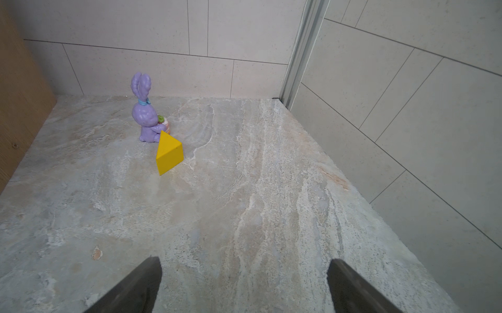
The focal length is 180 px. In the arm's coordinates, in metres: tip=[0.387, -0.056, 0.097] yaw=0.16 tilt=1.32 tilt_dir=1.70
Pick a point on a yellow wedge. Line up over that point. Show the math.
Yellow wedge: at (168, 154)
Spot straight below the gripper: (233, 306)
Offset right in the image ≈ -0.096 m
Offset up in the image ≈ 0.139 m
Image right, in the arm's axes = (cos(yaw), sin(yaw)) = (cos(0.16), sin(0.16)) = (0.987, 0.159)
Image up, in the arm's axes = (-sin(yaw), cos(yaw)) = (-0.159, 0.987)
Move = offset right · image right + offset up · image up = -0.096 · (0.987, 0.159) + 0.139 · (-0.159, 0.987) = (-0.117, 0.122) m
New position = tip + move = (0.387, -0.056) + (-0.117, 0.122) = (0.270, 0.066) m
Length of the move = √((-0.117)² + 0.122²) = 0.169 m
Already lined up (within 0.02 m)? 0.169 ≥ 0.02, so no
